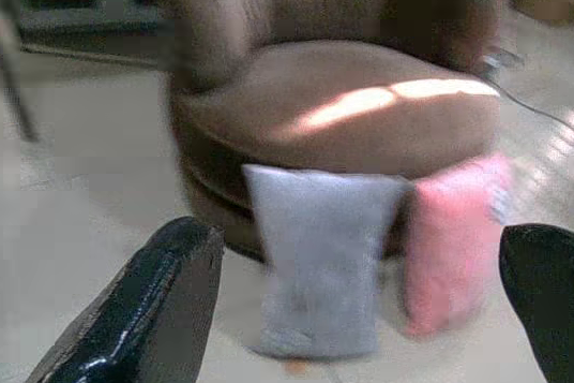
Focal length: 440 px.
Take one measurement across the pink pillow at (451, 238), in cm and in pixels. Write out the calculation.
Real span ≈ 37.1 cm
Edge pixels: (435, 332), (465, 164)
Apparent span = √((465 - 435)² + (332 - 164)²) = 171 px
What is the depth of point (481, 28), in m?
1.04
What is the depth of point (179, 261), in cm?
7.5
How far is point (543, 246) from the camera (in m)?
0.09
